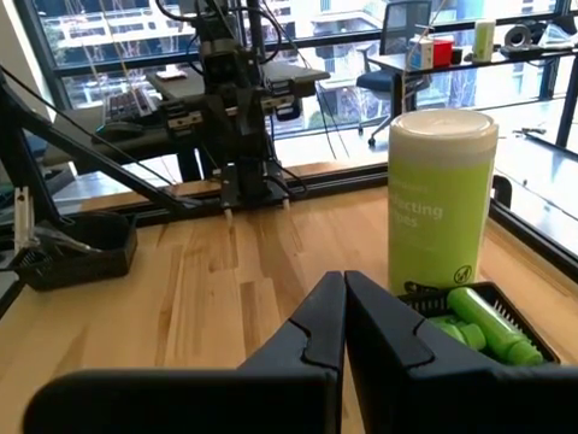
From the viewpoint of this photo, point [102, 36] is 3295 mm away.
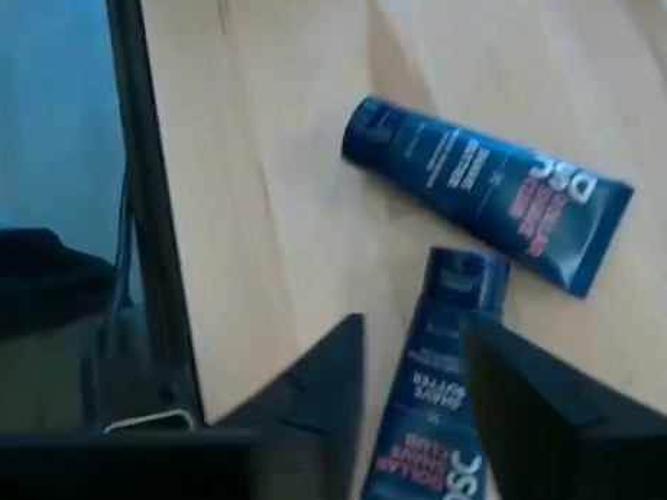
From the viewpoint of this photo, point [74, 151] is 261 mm away.
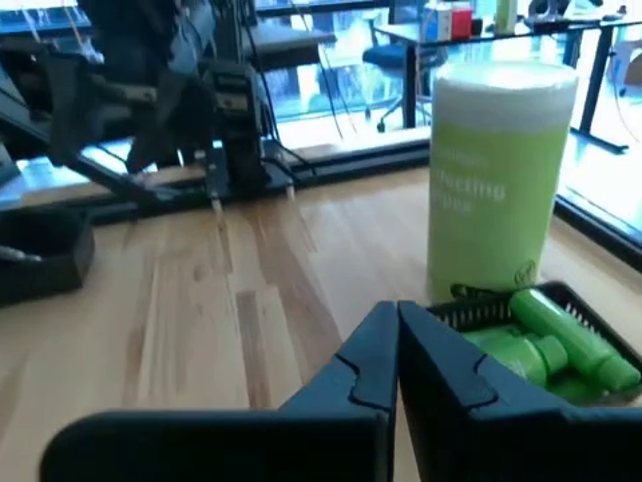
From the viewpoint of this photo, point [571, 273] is 433 mm away.
